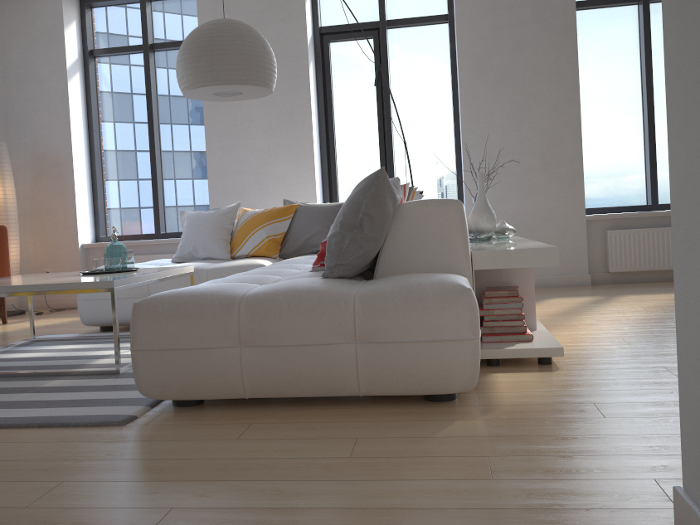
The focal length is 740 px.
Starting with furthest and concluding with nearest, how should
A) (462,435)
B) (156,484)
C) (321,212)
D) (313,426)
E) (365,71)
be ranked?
1. (365,71)
2. (321,212)
3. (313,426)
4. (462,435)
5. (156,484)

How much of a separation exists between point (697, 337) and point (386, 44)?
19.1ft

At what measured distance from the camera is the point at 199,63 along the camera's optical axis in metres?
4.08

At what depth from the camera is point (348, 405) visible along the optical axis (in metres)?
2.63

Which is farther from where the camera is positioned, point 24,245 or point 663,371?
point 24,245

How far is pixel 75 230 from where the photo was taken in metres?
6.87

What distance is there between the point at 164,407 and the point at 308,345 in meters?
0.63

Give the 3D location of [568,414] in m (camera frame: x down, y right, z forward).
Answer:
(0.48, 0.69, 2.37)

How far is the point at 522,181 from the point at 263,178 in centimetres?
228

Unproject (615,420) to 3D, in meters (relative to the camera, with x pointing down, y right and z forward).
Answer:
(0.48, 0.81, 2.26)

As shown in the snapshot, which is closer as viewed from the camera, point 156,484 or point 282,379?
point 156,484

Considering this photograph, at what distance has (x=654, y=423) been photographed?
2.22 m

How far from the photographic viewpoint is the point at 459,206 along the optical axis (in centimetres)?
298

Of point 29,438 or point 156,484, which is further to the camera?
point 29,438

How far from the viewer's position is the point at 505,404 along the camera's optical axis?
253 cm

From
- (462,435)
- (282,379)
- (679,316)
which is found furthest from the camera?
(282,379)

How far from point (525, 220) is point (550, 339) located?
3.18 meters

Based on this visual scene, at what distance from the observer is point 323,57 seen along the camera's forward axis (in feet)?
22.7

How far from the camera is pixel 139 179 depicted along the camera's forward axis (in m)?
7.25

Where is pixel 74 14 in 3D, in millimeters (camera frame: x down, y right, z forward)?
(-2388, -2656, 6975)

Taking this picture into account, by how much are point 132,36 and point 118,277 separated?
14.3 ft

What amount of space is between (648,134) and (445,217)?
14.0 ft

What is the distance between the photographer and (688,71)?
4.18 ft
